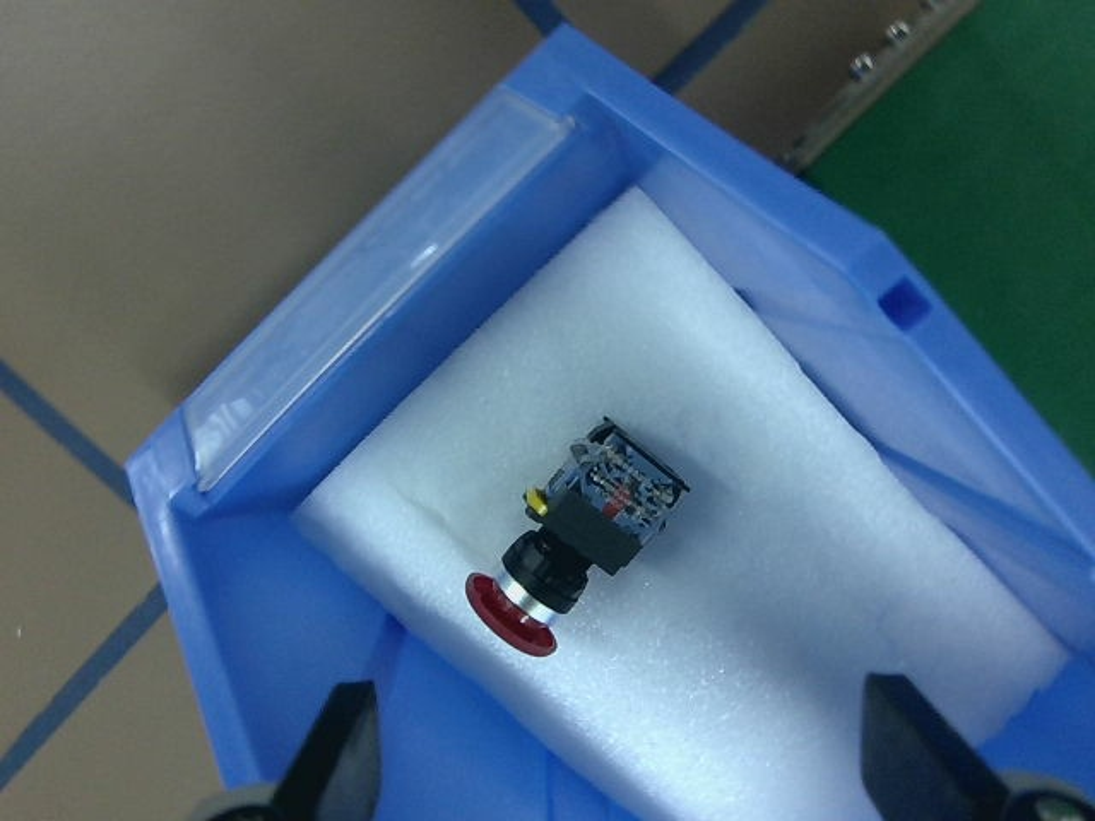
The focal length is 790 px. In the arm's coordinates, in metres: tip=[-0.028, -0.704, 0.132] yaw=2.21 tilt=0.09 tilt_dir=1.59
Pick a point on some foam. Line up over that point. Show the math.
Foam: at (697, 688)
Spot straight below the gripper: (567, 535)
Offset right in the image ≈ 0.051 m
Offset up in the image ≈ -0.073 m
Image right, in the arm's axes = (cos(yaw), sin(yaw)) = (cos(2.21), sin(2.21)) = (-0.597, 0.803)
Image up, in the arm's axes = (-sin(yaw), cos(yaw)) = (-0.803, -0.597)
Move = offset right × image right + offset up × image up = 0.051 × (-0.597, 0.803) + (-0.073) × (-0.803, -0.597) = (0.028, 0.085) m
New position = tip + move = (-0.028, -0.704) + (0.028, 0.085) = (0.000, -0.619) m
Length of the move = √(0.028² + 0.085²) = 0.089 m
Lined up before the move (within 0.02 m)? 0.089 ≥ 0.02, so no
